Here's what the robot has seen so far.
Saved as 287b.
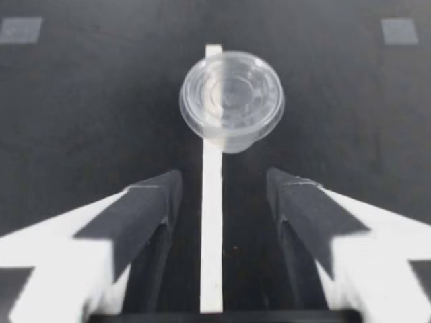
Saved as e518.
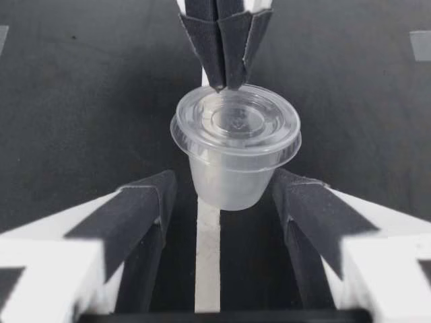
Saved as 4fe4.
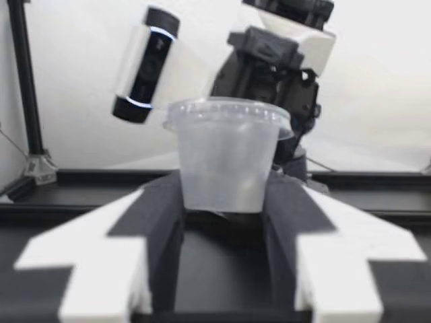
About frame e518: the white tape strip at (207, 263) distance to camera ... 6.2 in
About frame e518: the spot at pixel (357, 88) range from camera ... 7.5 in
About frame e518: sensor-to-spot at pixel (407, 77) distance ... 7.6 in
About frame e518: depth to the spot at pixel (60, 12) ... 8.1 in
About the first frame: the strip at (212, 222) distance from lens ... 7.5 in
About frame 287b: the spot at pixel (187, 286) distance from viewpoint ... 7.1 in
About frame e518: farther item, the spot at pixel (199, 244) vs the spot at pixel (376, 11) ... the spot at pixel (376, 11)
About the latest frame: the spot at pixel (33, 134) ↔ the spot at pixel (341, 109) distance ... 23.7 in
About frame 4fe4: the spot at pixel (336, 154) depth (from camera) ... 35.8 in
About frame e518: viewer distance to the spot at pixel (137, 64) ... 7.6 in
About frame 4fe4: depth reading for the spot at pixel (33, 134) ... 31.2 in
